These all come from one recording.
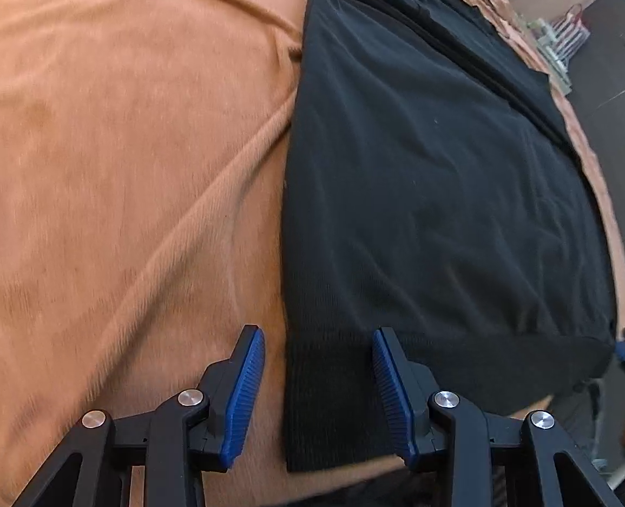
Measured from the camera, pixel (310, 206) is 5.5 in away.
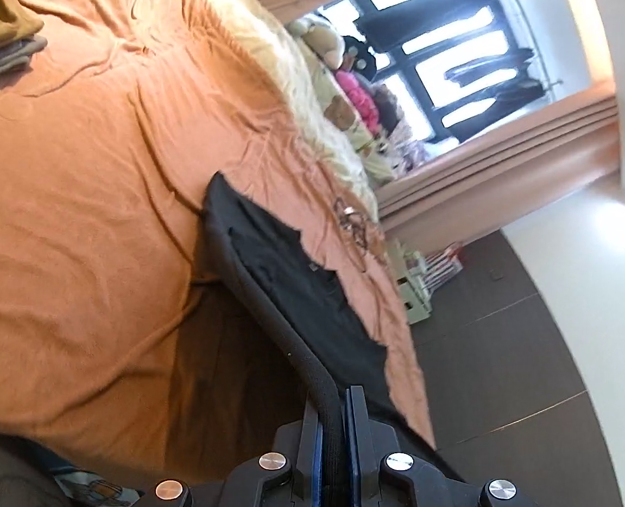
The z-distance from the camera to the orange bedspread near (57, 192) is 11.1 in.
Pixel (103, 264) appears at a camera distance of 11.8 in.
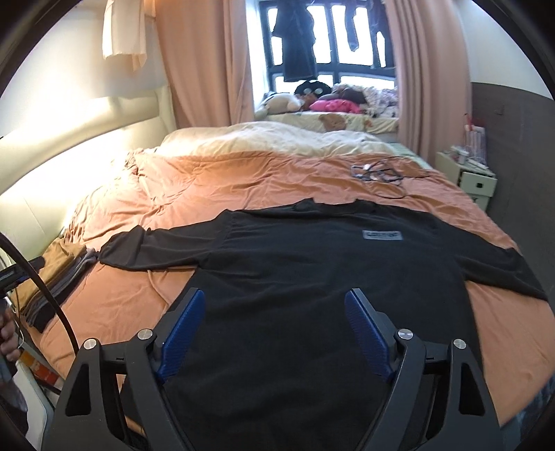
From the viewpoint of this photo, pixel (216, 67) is 49.4 in away.
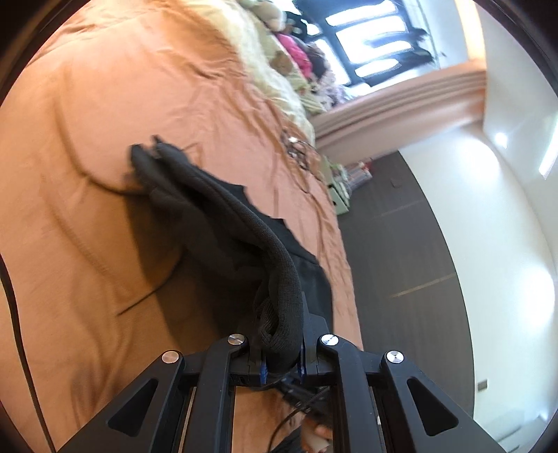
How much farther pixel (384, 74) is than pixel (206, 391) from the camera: 52.9 in.
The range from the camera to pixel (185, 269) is 9.6 in.
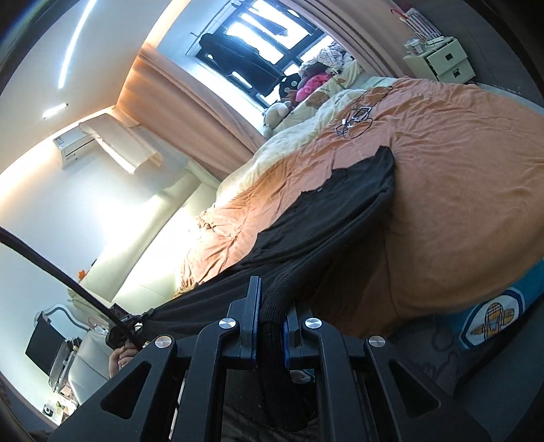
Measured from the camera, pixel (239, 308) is 3.8 in away.
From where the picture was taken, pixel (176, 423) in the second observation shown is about 10.8 in away.
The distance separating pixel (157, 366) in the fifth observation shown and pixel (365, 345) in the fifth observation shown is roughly 2.9 in.
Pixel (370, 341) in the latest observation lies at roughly 2.6 in from the camera.
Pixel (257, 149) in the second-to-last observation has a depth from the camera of 22.6 in.
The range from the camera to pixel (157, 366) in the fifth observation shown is 2.1 in.
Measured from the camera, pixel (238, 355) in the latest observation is 2.7 in away.
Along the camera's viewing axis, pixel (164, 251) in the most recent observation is 52.6 in out.
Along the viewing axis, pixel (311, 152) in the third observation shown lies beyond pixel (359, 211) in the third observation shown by 15.3 in.
